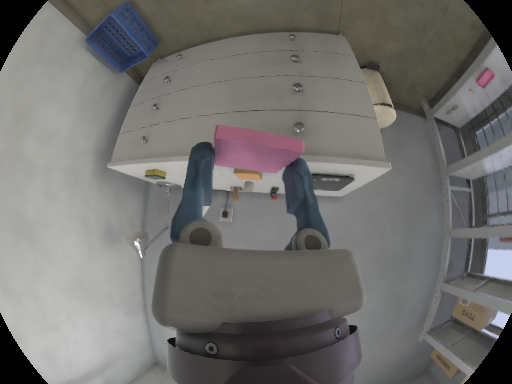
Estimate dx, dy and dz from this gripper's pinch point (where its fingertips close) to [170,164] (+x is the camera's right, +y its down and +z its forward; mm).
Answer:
(-310, -79, 446)

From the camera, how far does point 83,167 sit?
0.632 m

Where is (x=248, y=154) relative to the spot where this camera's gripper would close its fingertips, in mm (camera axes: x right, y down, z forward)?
(-1, -2, -16)

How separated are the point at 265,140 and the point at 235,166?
1.88 inches

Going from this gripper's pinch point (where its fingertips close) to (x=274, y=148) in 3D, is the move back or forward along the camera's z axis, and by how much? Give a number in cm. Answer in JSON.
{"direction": "back", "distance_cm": 2.9}

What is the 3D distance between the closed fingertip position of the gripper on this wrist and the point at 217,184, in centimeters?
78.6

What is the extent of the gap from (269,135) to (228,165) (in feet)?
0.165

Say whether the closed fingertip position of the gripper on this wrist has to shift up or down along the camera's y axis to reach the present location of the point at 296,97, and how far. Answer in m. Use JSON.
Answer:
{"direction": "up", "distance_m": 0.298}

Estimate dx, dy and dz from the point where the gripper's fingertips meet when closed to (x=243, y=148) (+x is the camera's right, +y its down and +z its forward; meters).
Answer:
(-0.003, -0.004, -0.025)

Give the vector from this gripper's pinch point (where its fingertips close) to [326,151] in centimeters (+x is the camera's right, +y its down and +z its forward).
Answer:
(20.7, -9.5, 33.4)

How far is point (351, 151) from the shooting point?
17.32 inches

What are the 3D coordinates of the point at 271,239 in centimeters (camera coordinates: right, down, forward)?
(9.1, 27.9, 97.3)

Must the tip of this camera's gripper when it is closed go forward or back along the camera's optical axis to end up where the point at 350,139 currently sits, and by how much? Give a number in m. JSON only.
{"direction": "forward", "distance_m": 0.325}

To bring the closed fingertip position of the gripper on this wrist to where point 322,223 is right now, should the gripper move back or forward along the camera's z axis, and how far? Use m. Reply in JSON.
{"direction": "back", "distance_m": 0.034}

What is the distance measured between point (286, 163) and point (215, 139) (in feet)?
0.171

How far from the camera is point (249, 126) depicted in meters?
0.515

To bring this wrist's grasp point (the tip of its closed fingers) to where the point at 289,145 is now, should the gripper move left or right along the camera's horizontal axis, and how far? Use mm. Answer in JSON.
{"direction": "right", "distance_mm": 23}

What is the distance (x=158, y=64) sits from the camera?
0.738m

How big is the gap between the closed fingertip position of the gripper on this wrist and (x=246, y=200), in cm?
92.7

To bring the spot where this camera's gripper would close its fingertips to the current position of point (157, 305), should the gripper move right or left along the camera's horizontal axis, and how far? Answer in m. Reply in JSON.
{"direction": "left", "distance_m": 0.021}
